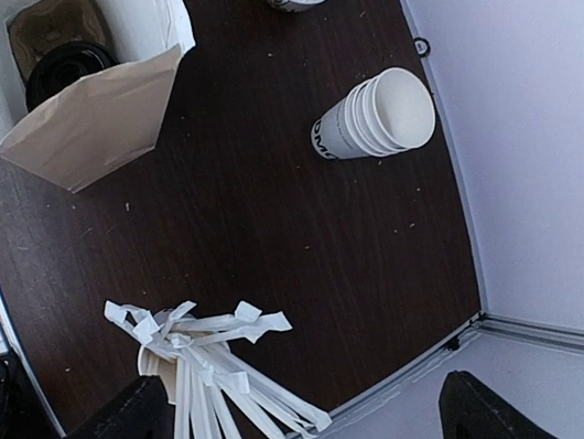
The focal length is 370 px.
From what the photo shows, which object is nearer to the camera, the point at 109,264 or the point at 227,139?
the point at 109,264

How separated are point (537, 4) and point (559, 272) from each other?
1.398 feet

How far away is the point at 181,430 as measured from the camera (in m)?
0.272

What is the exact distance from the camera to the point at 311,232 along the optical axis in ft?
1.631

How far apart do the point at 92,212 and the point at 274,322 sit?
0.272 m

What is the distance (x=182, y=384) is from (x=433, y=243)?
1.493 feet

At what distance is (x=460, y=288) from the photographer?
24.43 inches

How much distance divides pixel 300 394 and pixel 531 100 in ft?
1.816

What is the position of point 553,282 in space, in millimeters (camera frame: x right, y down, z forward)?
(444, 114, 523)

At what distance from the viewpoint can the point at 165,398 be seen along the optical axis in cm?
10.2

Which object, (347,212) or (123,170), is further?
(347,212)

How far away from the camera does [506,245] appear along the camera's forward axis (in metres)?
0.597

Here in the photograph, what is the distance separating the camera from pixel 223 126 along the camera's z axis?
450 millimetres

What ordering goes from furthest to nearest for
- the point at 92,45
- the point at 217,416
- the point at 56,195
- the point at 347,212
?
the point at 347,212 → the point at 56,195 → the point at 217,416 → the point at 92,45

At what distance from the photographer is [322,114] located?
1.668 feet

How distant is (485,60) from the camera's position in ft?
1.691

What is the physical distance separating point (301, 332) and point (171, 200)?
24.1 centimetres

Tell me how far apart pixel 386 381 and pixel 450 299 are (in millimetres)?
183

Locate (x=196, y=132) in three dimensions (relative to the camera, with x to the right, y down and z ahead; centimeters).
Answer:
(-11.6, -10.4, 43.6)

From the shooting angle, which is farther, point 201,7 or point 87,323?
point 201,7

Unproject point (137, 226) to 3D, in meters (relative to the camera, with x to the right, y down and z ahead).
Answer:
(-0.178, 0.010, 0.406)

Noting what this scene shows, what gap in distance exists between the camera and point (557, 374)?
1.501 ft

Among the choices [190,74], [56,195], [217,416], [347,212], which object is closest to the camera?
[217,416]
